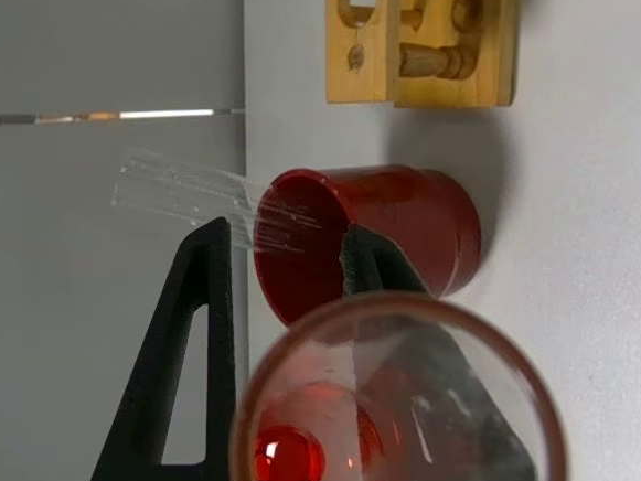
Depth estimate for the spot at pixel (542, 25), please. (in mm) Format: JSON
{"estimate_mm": 340}

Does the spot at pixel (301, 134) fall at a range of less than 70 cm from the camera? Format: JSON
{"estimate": true}

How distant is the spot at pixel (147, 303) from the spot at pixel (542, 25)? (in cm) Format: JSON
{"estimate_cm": 30.5}

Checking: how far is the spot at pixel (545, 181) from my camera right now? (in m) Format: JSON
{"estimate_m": 0.349}

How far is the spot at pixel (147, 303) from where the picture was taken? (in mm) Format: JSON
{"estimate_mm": 494}

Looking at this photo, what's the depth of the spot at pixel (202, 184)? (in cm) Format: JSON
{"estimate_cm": 50.9}

